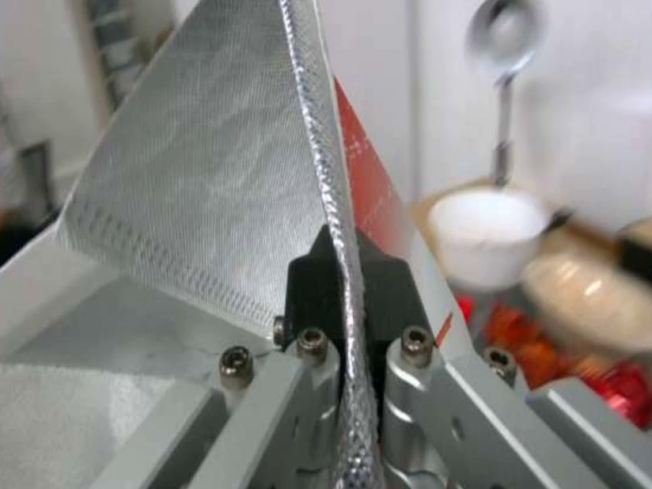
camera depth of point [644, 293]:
0.627 metres
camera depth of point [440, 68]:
1.297 metres
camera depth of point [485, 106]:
1.137 metres
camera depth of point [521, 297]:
0.759 metres
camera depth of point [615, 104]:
0.782 metres
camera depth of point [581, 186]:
0.873 metres
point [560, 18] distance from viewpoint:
0.855 metres
